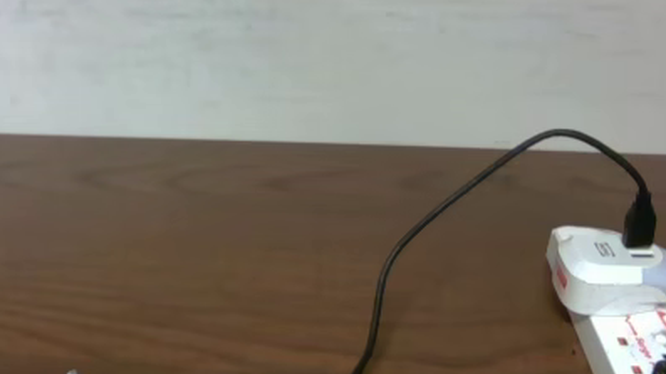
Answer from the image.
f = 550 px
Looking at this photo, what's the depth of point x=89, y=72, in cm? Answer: around 61.5cm
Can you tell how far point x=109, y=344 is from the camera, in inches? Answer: around 13.5in
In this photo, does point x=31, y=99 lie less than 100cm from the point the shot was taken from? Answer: yes
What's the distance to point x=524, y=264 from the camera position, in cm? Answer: around 40.2cm
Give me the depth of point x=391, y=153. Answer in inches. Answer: around 23.1in
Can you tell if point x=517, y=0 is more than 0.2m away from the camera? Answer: yes
